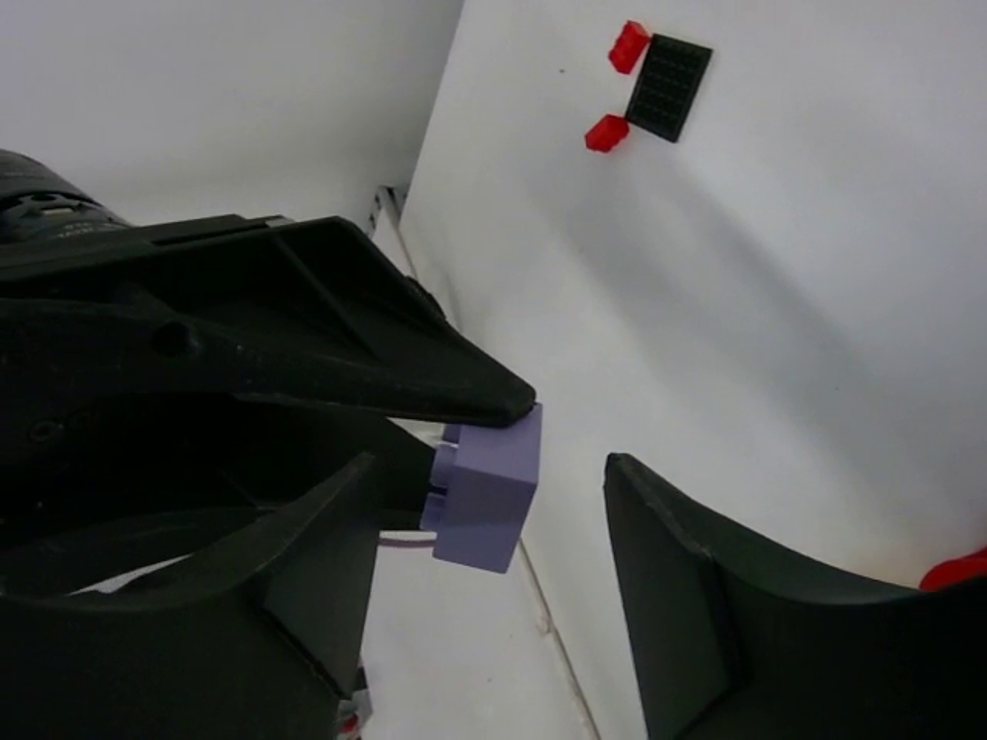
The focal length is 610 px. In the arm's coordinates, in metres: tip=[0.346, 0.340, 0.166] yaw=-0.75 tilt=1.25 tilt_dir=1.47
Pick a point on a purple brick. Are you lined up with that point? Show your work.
Purple brick: at (488, 492)
Spot straight below the gripper: (493, 465)
Error right in the image: about 0.010 m
Error up in the image: about -0.004 m
Image right, in the arm's axes = (cos(yaw), sin(yaw)) = (cos(-0.75), sin(-0.75)) = (0.732, -0.682)
Image up, in the arm's axes = (-sin(yaw), cos(yaw)) = (0.682, 0.732)
Move = error right * image right + error up * image up = 0.010 * (0.732, -0.682) + (-0.004) * (0.682, 0.732) = (0.005, -0.010) m
New position = tip + move = (0.346, 0.340) + (0.005, -0.010) = (0.351, 0.330) m
Length of the move = sqrt(0.005^2 + (-0.010)^2) = 0.011 m
Lined up (within 0.02 m)? 0.011 < 0.02, so yes
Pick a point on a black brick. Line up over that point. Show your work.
Black brick: at (668, 88)
Spot straight below the gripper: (493, 465)
Error right in the image: about -0.112 m (as if seen from straight overhead; perspective puts the point's pixel right of the landing spot)
Error up in the image: about 0.180 m
Image right, in the arm's axes = (cos(yaw), sin(yaw)) = (cos(-0.75), sin(-0.75)) = (0.732, -0.682)
Image up, in the arm's axes = (-sin(yaw), cos(yaw)) = (0.682, 0.732)
Move = error right * image right + error up * image up = -0.112 * (0.732, -0.682) + 0.180 * (0.682, 0.732) = (0.041, 0.208) m
New position = tip + move = (0.346, 0.340) + (0.041, 0.208) = (0.387, 0.548) m
Length of the move = sqrt(0.041^2 + 0.208^2) = 0.212 m
Lined up already (within 0.02 m)? 0.212 >= 0.02, so no
